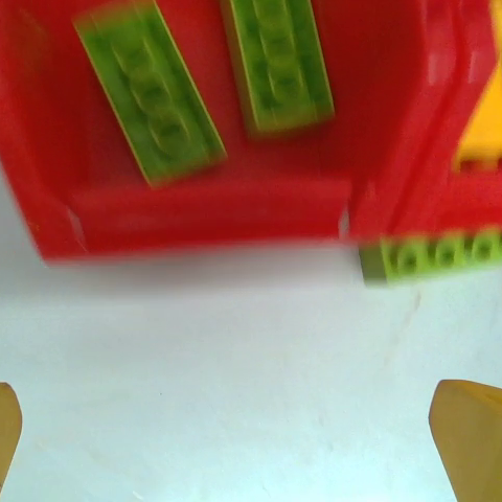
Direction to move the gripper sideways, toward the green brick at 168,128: left.
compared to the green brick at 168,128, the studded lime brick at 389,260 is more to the right in this shot.
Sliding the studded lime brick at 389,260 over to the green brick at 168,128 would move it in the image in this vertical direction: up.
